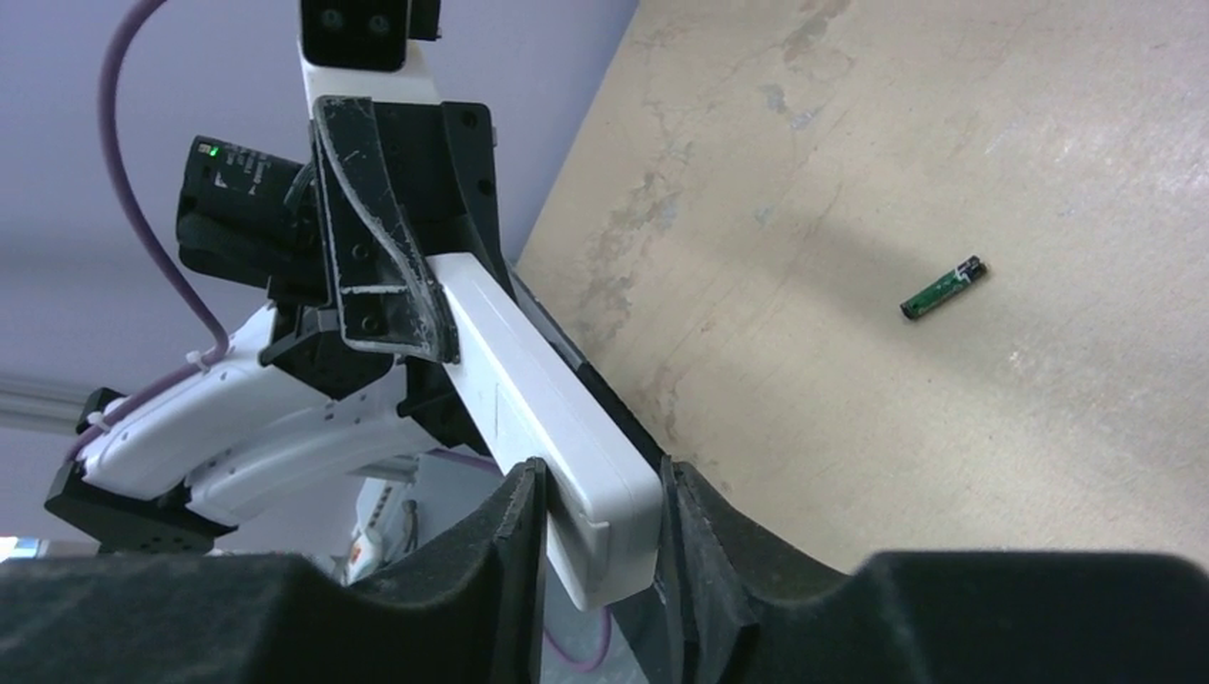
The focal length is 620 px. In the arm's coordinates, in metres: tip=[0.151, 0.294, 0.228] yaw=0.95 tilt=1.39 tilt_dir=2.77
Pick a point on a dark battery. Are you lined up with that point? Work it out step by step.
Dark battery: at (958, 278)
Where the gripper would land if it went straight down: (607, 459)
Error right in the image: about 0.016 m
Error up in the image: about 0.123 m
Image right, in the arm's axes = (cos(yaw), sin(yaw)) = (cos(0.95), sin(0.95)) = (0.582, 0.813)
Image up, in the arm's axes = (-sin(yaw), cos(yaw)) = (-0.813, 0.582)
Move = error right * image right + error up * image up = 0.016 * (0.582, 0.813) + 0.123 * (-0.813, 0.582) = (-0.091, 0.085) m
Goal = tip + move = (0.151, 0.294) + (-0.091, 0.085) = (0.060, 0.379) m
Length of the move = sqrt((-0.091)^2 + 0.085^2) = 0.125 m
Lined up (within 0.02 m)? 0.125 >= 0.02, so no
